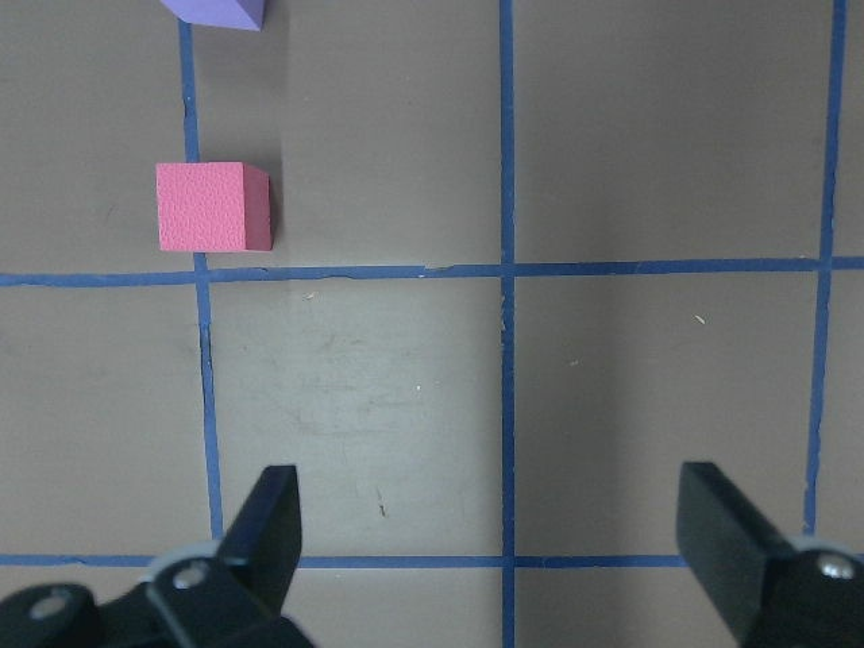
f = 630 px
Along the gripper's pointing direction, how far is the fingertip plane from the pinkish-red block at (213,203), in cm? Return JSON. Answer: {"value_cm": 29}
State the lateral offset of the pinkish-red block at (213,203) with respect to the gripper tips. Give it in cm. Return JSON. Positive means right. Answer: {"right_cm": -17}
